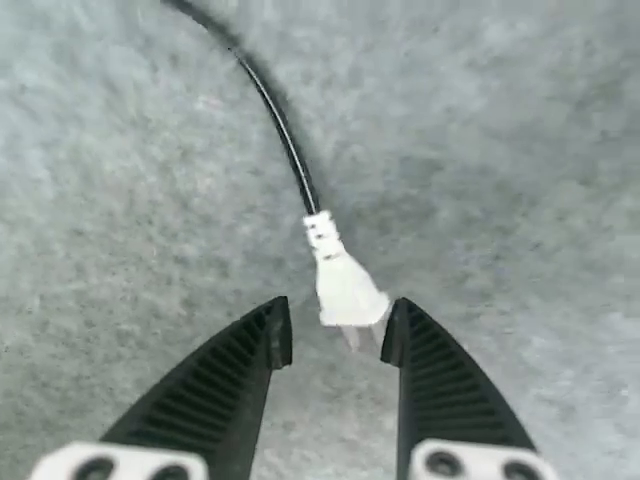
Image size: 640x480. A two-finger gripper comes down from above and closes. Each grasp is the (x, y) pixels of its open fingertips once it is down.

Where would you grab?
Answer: [[276, 281], [379, 225]]

